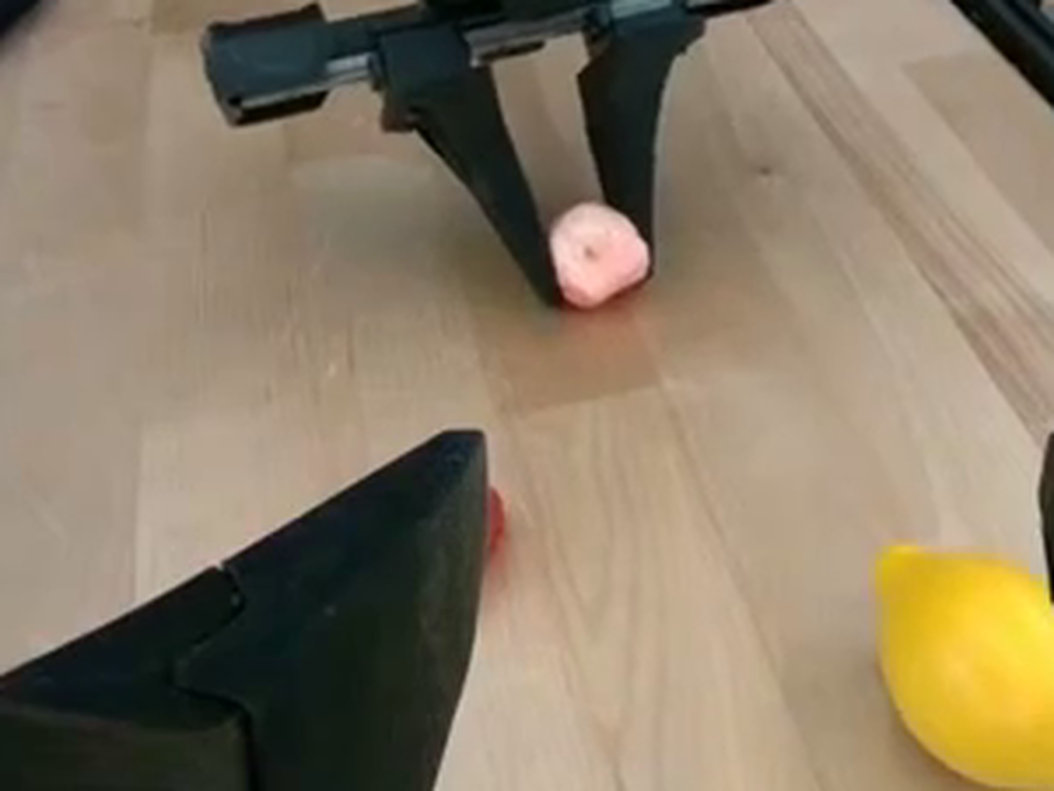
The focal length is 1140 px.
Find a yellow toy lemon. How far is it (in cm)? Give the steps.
Position in the image: (975, 663)
Endpoints: (935, 553), (1023, 789)
Apparent span = √((1023 − 935)² + (789 − 553)²) = 252 px
Physical span ≈ 4.9 cm
Depth = focal length × physical span / apparent span = 1140 × 4.9 / 252 = 22.2 cm
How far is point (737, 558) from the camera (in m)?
0.282
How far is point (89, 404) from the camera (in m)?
0.311
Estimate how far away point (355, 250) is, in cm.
36.1
